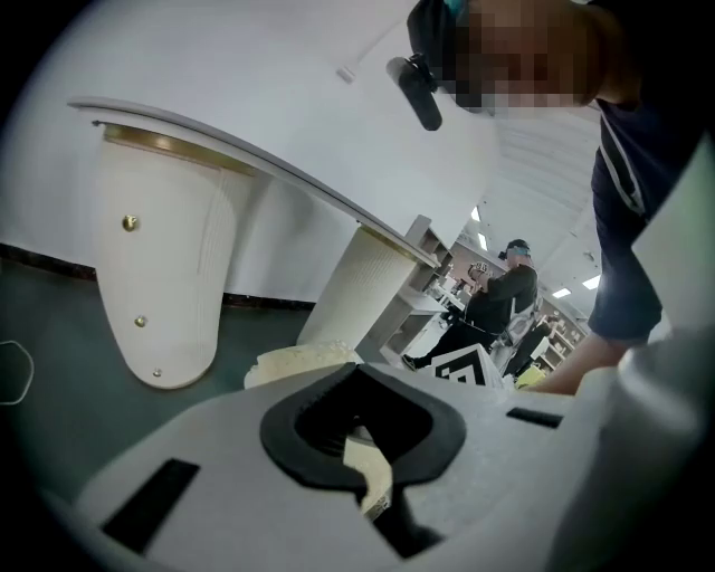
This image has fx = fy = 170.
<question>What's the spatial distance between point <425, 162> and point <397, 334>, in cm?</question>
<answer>176.6 cm</answer>
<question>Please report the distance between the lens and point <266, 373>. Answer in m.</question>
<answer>0.305 m</answer>
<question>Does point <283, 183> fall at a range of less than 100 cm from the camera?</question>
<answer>yes</answer>
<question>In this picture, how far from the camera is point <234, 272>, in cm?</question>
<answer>78.3 cm</answer>
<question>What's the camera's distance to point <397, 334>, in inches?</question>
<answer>77.4 in</answer>
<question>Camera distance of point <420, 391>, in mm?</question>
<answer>68 mm</answer>
